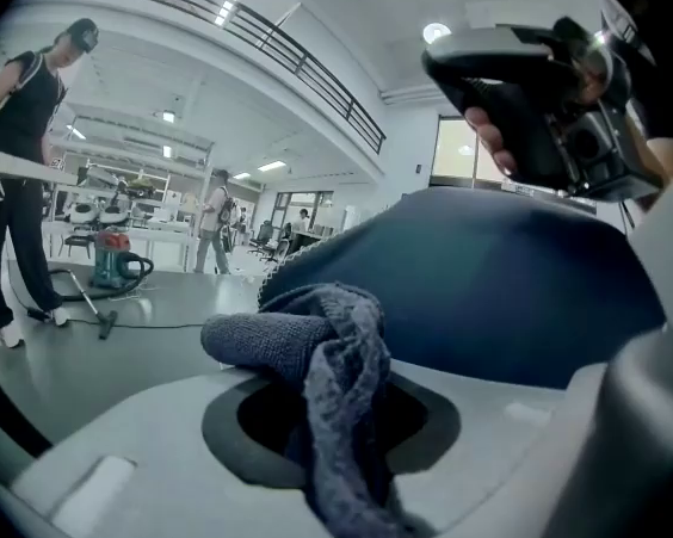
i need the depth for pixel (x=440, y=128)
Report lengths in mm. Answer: Roughly 3211 millimeters
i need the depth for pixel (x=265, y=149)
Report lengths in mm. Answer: Roughly 3703 millimeters
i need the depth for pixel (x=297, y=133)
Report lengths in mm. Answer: Roughly 2863 millimeters
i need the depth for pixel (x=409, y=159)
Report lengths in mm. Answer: Roughly 3485 millimeters
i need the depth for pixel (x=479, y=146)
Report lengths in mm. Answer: Roughly 2754 millimeters
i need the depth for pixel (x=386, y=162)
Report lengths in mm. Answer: Roughly 3791 millimeters
